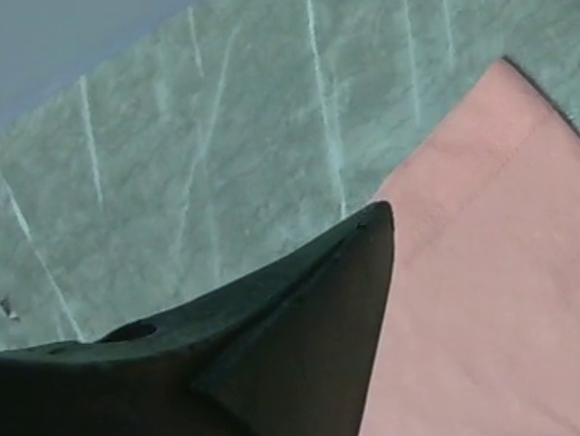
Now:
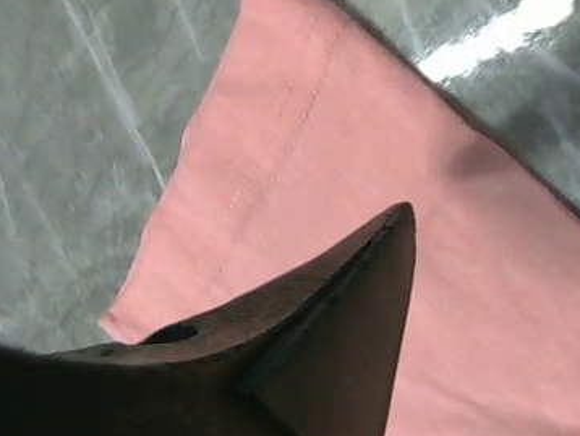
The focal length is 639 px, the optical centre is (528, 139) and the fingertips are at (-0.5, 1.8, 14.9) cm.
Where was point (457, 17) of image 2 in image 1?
out of view
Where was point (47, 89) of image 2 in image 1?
[270, 133]
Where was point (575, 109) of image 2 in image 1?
out of view
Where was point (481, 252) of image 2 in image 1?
out of view
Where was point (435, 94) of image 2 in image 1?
out of view
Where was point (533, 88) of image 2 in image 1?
out of view
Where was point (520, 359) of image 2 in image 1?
out of view
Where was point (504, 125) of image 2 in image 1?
out of view
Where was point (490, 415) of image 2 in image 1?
out of view
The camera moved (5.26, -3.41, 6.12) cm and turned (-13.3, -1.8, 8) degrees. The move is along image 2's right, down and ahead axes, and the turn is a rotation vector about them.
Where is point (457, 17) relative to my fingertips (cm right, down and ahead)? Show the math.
Same point in image 1: out of view, so can't triangulate
Estimated depth ≈ 14.3 cm
Right of the camera = (x − centre x) × depth / focal length = (457 − 528) × 14.3 / 639 = -1.6 cm
Down from the camera = (y − centre y) × depth / focal length = (17 − 139) × 14.3 / 639 = -2.7 cm
Offset = (right, down, depth) − fingertips = (-1.6, -2.7, 14.3) − (-0.5, 1.8, 14.9) = (-1.1, -4.5, -0.6) cm
Between the fingers? no
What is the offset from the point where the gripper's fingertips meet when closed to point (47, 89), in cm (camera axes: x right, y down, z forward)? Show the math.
Same point in image 1: (270, 133)
Lens distortion: small
With the camera's turn undone = (270, 133) rotated by (13.3, 1.8, -8) degrees = (279, 19)
Shift in x = 279 − 47 = 232 px
Pixels from centre = 279 − 528 = -249 px
Depth = (focal length × move right − pixels from centre × move ahead) / shift = (639 × 5.26 − (-249) × 6.12) / 232 = (3361.14 − (-1523.88)) / 232 = 4885.02 / 232 = 21.1 cm
Right of the camera ≈ -16.2 cm
Down from the camera ≈ -1.7 cm
Offset = (right, down, depth) − fingertips = (-16.2, -1.7, 21.1) − (-0.5, 1.8, 14.9) = (-15.7, -3.5, 6.2) cm
Between the fingers? no
